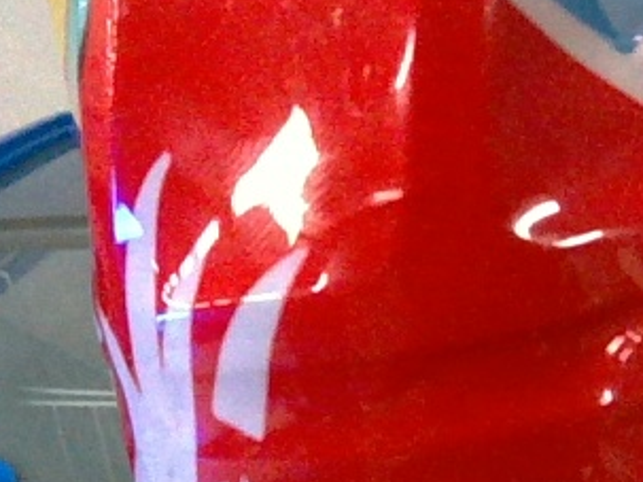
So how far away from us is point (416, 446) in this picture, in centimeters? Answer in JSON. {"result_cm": 5.8}
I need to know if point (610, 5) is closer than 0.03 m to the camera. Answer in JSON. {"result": false}
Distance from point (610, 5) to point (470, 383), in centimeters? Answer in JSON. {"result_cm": 2.9}
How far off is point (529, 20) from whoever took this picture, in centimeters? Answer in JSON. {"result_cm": 5.7}
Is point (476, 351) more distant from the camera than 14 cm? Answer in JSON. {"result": false}
